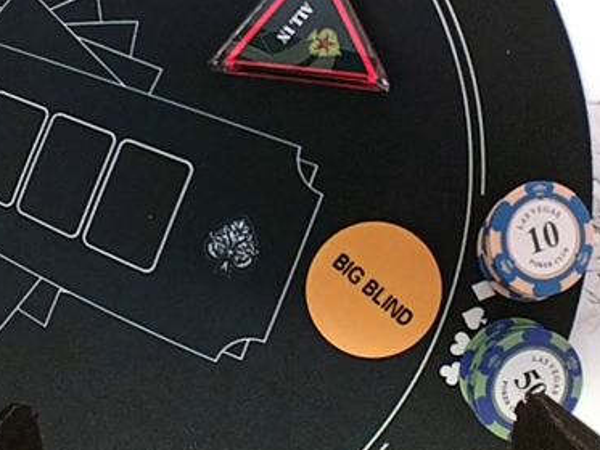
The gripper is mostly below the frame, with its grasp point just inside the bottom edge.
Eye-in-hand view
Estimate how much forward motion is left before the fingertips draw even with the orange BIG BLIND button seen at (373,277). (in m)
0.094

For the fingers to point straight at the red-edged triangle seen at (306,36), how much horizontal and vertical travel is needed in m? Positive means right and down.
(+0.013, -0.039)

is the orange BIG BLIND button seen at (373,277) left of the jaws
No

Does the TCP fall short of the red-edged triangle seen at (306,36) after 0.066 meters along its heading?
Yes

